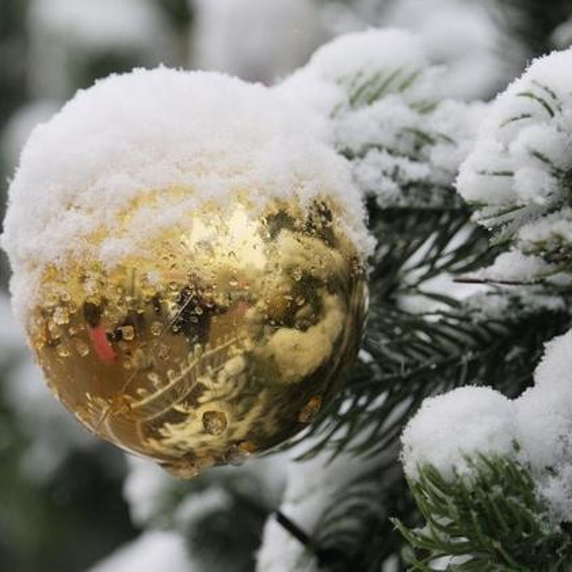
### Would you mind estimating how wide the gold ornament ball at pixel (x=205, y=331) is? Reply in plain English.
Maybe 6.3 centimetres.

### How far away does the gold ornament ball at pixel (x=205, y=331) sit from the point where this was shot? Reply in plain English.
Looks like 30.3 centimetres.

